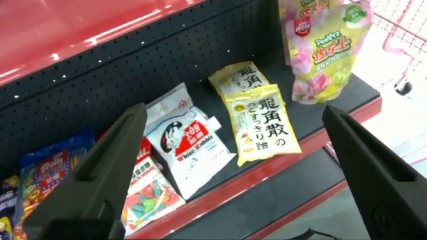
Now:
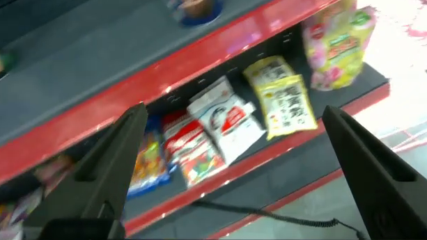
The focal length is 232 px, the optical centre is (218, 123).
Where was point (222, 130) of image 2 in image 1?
[177, 152]
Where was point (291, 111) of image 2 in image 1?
[268, 129]
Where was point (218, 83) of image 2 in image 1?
[175, 90]
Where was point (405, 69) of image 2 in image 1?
[378, 87]
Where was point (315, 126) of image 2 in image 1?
[298, 149]
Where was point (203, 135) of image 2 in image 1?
[149, 159]
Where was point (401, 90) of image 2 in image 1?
hidden
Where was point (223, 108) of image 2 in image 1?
[180, 123]
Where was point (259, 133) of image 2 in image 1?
[227, 158]
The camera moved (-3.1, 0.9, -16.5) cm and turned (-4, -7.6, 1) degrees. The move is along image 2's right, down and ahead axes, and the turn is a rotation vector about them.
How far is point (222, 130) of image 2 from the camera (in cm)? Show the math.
In image 1: (177, 152)
Lens distortion: small
Corrected for the turn = (177, 152) rotated by (4, 7.6, -1) degrees = (209, 136)
Parallax in x = 209 − 222 = -13 px
Pixels from centre = 209 − 218 = -9 px
Depth = (focal length × move right − pixels from centre × move ahead) ÷ parallax = (232 × (-3.1) − (-9) × (-16.5)) ÷ (-13) = (-719.2 − 148.5) ÷ (-13) = -867.7 ÷ (-13) = 66.7 cm
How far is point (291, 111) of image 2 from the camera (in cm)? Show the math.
In image 1: (268, 129)
Lens distortion: small
Corrected for the turn = (268, 129) rotated by (4, 7.6, -1) degrees = (301, 112)
Parallax in x = 301 − 291 = 10 px
Pixels from centre = 301 − 218 = 83 px
Depth = (focal length × move right − pixels from centre × move ahead) ÷ parallax = (232 × (-3.1) − 83 × (-16.5)) ÷ 10 = (-719.2 − (-1369.5)) ÷ 10 = 650.3 ÷ 10 = 65.0 cm
